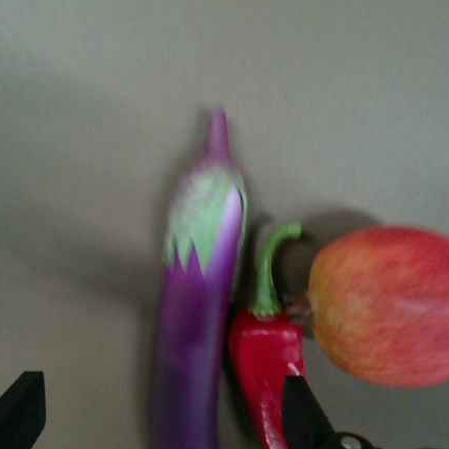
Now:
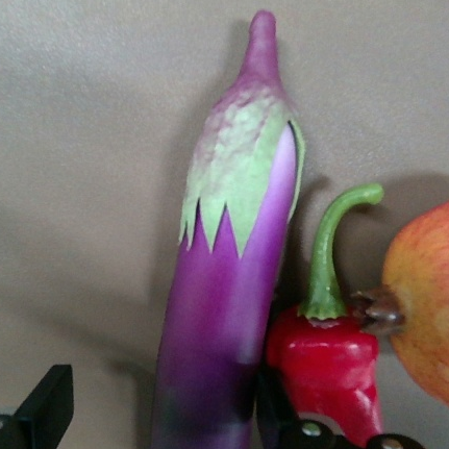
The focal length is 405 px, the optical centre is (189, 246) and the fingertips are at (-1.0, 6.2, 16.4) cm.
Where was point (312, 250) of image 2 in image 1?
[258, 267]
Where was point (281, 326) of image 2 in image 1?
[238, 321]
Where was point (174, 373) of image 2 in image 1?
[160, 352]
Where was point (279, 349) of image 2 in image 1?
[236, 337]
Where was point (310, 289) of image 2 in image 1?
[257, 295]
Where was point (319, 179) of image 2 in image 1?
[264, 216]
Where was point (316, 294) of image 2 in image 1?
[260, 298]
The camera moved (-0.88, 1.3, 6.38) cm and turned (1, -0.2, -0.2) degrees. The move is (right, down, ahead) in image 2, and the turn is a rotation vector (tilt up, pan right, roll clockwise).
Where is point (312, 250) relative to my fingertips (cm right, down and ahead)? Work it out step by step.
Same point in image 1: (258, 267)
Lens distortion: small
Without the rotation = (258, 267) rotated by (-1, 0.2, 0.2) degrees = (259, 274)
Parallax in x = 259 − 312 = -53 px
Pixels from centre = 259 − 189 = 70 px
Depth = (focal length × move right − pixels from centre × move ahead) ÷ parallax = (405 × (-0.88) − 70 × 6.38) ÷ (-53) = (-356.4 − 446.6) ÷ (-53) = -803 ÷ (-53) = 15.2 cm
Right of the camera = (x − centre x) × depth ÷ focal length = (312 − 189) × 15.2 ÷ 405 = 4.6 cm
Down from the camera = (y − centre y) × depth ÷ focal length = (250 − 246) × 15.2 ÷ 405 = 0.2 cm
Offset = (right, down, depth) − fingertips = (4.6, 0.2, 15.2) − (-1.0, 6.2, 16.4) = (5.6, -6.0, -1.2) cm
Is that point where the fingertips would close? no
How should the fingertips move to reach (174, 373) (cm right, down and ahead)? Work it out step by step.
Same point in image 1: (160, 352)
Lens distortion: small
Without the rotation = (160, 352) rotated by (-1, 0.2, 0.2) degrees = (161, 359)
Parallax in y = 359 − 373 = -14 px
Pixels from centre = 359 − 246 = 113 px
Depth = (focal length × move down − pixels from centre × move ahead) ÷ parallax = (405 × 1.3 − 113 × 6.38) ÷ (-14) = (526.5 − 720.94) ÷ (-14) = -194.44 ÷ (-14) = 13.9 cm
Right of the camera = (x − centre x) × depth ÷ focal length = (174 − 189) × 13.9 ÷ 405 = -0.5 cm
Down from the camera = (y − centre y) × depth ÷ focal length = (373 − 246) × 13.9 ÷ 405 = 4.4 cm
Offset = (right, down, depth) − fingertips = (-0.5, 4.4, 13.9) − (-1.0, 6.2, 16.4) = (0.5, -1.8, -2.5) cm
Is that point where the fingertips would close? no
